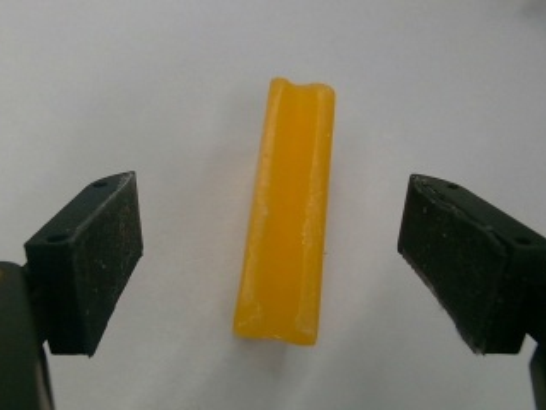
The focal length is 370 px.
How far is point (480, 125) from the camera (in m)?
0.234
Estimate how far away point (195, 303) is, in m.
0.196
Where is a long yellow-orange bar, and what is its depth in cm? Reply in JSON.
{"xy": [292, 212], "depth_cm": 14.1}
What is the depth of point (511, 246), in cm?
6.9
